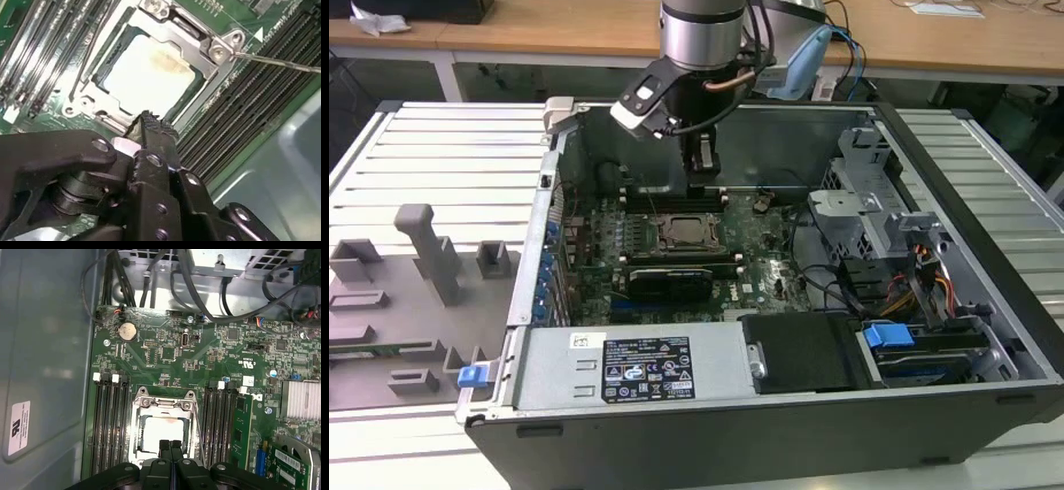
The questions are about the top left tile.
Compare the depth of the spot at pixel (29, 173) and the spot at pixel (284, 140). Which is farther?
spot at pixel (284, 140)
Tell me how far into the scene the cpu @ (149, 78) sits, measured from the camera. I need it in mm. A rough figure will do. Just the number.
212
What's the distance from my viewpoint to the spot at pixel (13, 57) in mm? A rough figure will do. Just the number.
204
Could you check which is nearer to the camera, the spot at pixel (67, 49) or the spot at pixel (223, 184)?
spot at pixel (67, 49)
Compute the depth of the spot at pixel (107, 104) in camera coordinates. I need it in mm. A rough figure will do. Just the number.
218
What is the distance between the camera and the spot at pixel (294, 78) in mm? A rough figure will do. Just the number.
226
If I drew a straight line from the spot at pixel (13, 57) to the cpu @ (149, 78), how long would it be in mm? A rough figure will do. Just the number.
80
